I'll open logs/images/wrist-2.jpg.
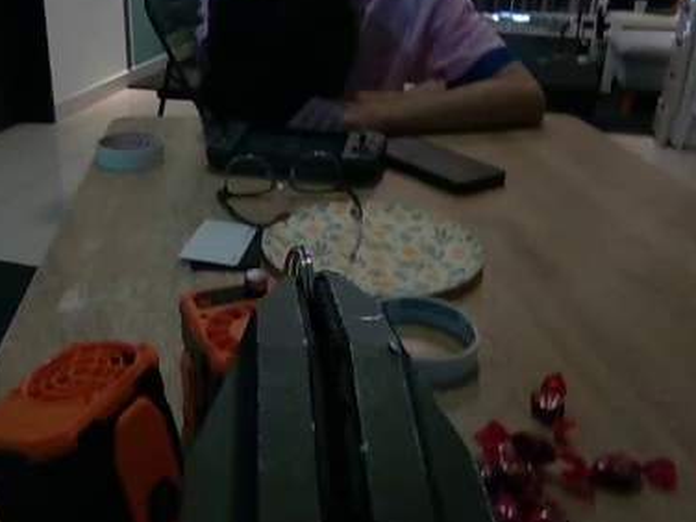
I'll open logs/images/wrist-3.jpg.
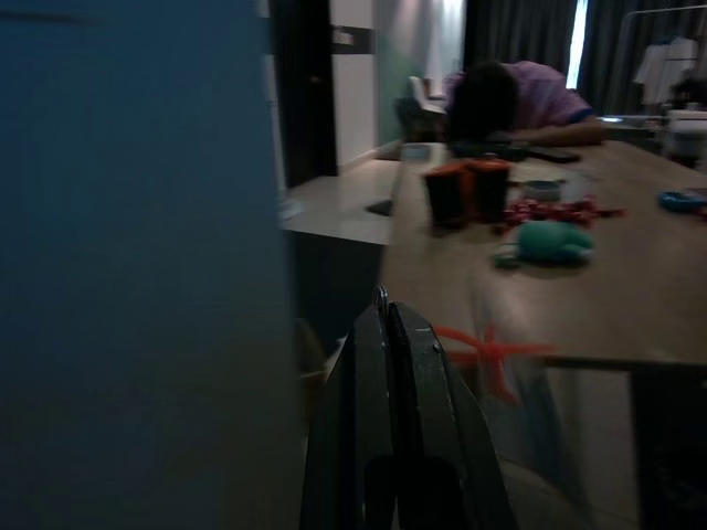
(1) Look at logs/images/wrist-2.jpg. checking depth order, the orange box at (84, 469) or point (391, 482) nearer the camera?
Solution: point (391, 482)
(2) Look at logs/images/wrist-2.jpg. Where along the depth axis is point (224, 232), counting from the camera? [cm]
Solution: about 69.0 cm
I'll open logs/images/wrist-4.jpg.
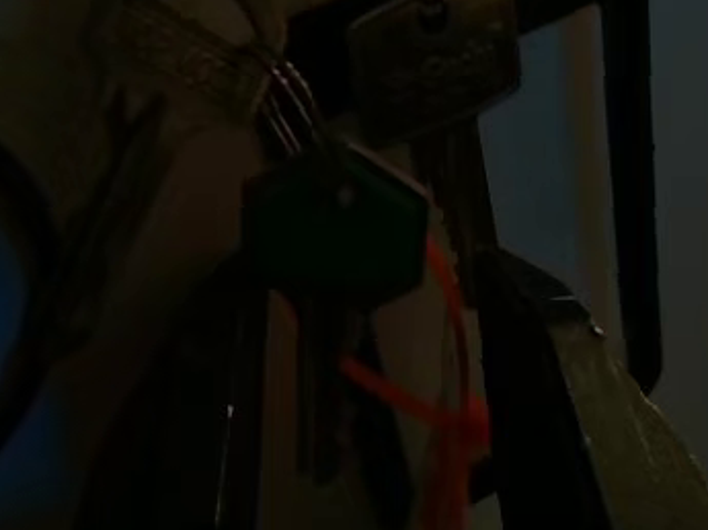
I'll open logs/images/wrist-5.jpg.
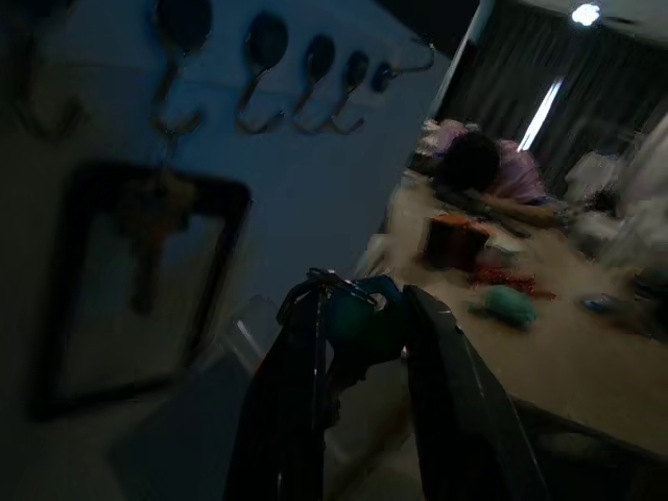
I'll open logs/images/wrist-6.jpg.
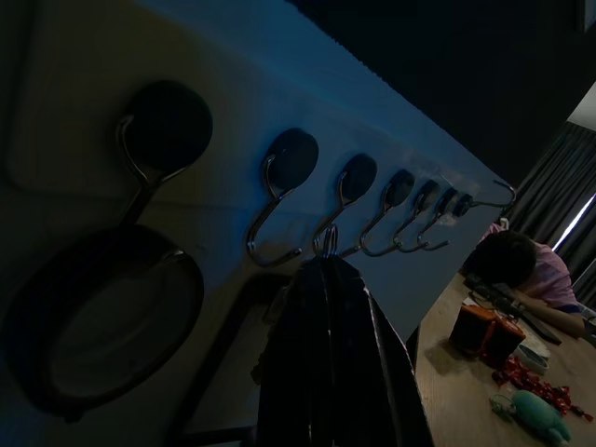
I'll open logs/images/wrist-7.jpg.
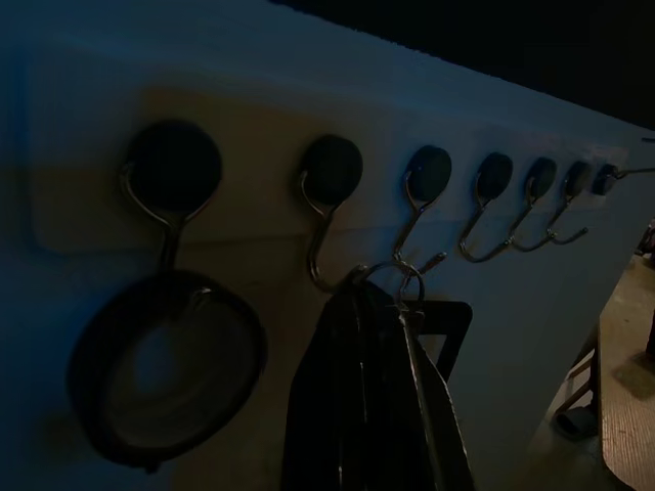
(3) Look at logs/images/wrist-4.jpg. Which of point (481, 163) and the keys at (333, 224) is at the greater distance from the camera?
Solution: point (481, 163)
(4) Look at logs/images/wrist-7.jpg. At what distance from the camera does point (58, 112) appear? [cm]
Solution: about 7.3 cm
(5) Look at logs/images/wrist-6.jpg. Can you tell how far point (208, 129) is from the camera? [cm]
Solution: about 7.9 cm
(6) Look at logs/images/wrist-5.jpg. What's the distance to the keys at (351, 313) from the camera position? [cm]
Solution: about 10.4 cm
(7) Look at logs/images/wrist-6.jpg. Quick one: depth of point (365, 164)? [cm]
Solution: about 13.2 cm
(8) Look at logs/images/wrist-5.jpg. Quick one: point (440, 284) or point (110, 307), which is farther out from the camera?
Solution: point (440, 284)
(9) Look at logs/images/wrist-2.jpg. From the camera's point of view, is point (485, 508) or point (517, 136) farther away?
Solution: point (517, 136)
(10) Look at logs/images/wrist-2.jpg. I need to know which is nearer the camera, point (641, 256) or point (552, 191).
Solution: point (641, 256)
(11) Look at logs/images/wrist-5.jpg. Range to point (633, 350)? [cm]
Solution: about 81.7 cm
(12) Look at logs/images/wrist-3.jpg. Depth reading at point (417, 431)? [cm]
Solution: about 7.0 cm
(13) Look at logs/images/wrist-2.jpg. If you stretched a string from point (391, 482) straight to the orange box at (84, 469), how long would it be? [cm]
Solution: about 26.9 cm
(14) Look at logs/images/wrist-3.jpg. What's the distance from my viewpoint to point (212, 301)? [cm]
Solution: about 31.9 cm
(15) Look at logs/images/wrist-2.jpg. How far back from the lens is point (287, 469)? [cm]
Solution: about 7.1 cm
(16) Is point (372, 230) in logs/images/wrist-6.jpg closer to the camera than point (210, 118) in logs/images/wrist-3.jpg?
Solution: yes
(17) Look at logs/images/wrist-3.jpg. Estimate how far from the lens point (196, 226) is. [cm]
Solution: about 29.4 cm
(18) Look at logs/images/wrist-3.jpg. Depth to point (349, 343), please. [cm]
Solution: about 9.3 cm
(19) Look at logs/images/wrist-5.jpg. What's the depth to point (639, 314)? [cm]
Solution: about 96.8 cm
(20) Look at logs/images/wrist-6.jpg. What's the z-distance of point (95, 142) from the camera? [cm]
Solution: about 7.2 cm
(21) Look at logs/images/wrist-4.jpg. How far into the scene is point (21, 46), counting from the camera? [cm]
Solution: about 8.3 cm
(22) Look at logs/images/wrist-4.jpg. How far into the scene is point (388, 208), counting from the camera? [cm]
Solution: about 9.4 cm
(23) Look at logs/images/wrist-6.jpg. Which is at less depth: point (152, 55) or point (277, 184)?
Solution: point (152, 55)
